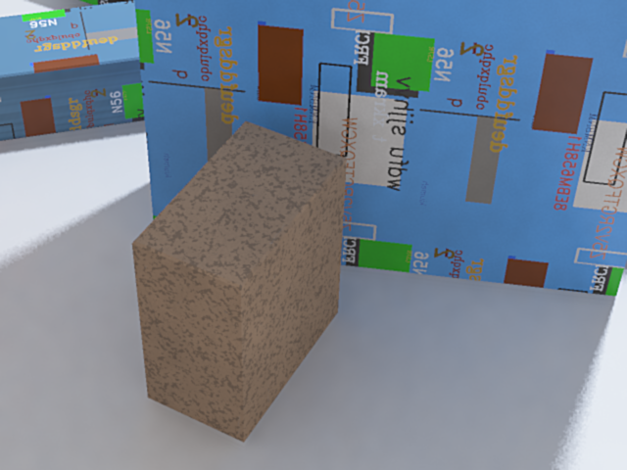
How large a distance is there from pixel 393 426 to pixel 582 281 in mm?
103

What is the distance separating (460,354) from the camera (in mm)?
492

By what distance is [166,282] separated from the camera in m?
0.421

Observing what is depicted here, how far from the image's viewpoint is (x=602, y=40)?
432 mm

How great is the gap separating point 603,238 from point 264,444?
0.151 m

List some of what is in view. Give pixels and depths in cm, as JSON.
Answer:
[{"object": "box", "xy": [240, 277], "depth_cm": 40.6}]

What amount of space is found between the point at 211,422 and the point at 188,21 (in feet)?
0.465

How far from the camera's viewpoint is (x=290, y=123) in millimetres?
475

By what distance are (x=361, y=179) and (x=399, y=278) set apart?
51mm

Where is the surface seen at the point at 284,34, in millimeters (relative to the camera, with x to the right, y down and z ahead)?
(-10, -69, 448)

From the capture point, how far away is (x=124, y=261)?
0.522m

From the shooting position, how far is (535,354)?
19.39 inches

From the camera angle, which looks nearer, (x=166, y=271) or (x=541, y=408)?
(x=166, y=271)

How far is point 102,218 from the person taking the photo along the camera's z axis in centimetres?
54.0

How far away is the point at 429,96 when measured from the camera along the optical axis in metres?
0.458

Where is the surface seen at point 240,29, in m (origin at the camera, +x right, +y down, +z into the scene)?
(-0.025, -0.071, 0.449)

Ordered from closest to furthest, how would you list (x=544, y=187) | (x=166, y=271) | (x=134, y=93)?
(x=166, y=271)
(x=544, y=187)
(x=134, y=93)

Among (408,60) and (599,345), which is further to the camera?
(599,345)
